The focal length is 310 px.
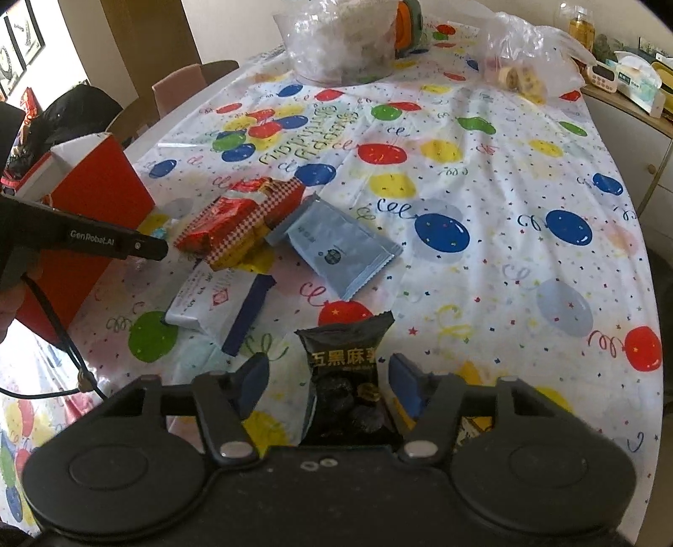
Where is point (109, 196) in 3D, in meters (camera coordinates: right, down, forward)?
(-0.214, -0.087, 0.241)

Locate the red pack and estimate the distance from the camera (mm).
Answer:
(236, 219), 203 mm

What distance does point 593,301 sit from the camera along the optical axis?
0.16m

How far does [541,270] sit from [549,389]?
86mm

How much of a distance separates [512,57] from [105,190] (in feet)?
1.80

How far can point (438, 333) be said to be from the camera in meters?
0.17

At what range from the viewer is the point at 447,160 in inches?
10.42

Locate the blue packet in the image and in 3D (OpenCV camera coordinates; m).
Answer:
[341, 248], at (0.008, -0.025, 0.206)

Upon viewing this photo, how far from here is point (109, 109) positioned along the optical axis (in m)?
1.26

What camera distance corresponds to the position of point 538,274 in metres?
0.18

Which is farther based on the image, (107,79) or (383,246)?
(107,79)

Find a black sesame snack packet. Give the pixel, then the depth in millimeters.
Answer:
(345, 379), 129 millimeters

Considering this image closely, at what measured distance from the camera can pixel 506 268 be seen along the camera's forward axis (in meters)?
0.19

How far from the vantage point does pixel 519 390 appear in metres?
0.08

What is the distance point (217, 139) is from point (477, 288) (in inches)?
14.06

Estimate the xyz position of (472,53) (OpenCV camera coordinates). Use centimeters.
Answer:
(27.7, -45.1, 43.5)

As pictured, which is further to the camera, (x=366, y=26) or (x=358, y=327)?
(x=366, y=26)

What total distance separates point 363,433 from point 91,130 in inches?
74.76

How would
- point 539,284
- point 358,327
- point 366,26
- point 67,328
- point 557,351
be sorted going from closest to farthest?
point 358,327, point 557,351, point 539,284, point 67,328, point 366,26

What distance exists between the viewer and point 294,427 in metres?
0.16
